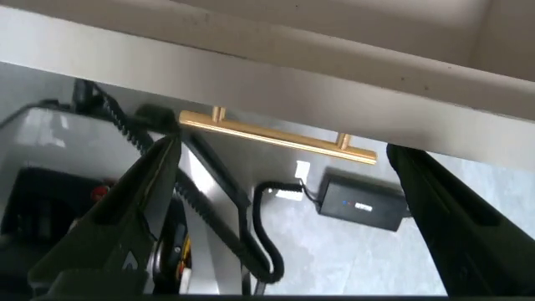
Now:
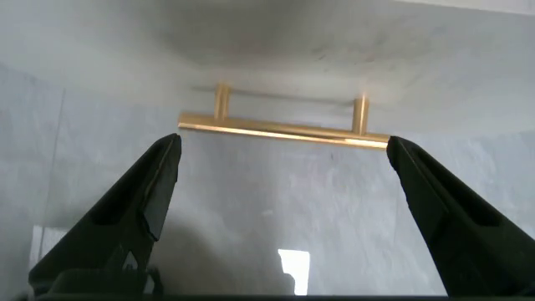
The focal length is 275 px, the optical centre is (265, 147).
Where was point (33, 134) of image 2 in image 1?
out of view
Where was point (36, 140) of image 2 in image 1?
out of view
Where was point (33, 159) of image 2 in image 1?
out of view
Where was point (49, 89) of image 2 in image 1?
out of view
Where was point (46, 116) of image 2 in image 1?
out of view
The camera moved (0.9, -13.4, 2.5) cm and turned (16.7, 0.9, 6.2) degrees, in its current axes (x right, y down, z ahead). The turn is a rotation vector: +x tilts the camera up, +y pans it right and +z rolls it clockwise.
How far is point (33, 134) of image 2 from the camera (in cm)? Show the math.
In image 1: out of view, so can't triangulate
Depth ≈ 62.9 cm
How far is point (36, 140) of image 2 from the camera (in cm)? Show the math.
In image 1: out of view, so can't triangulate
Depth ≈ 62.8 cm
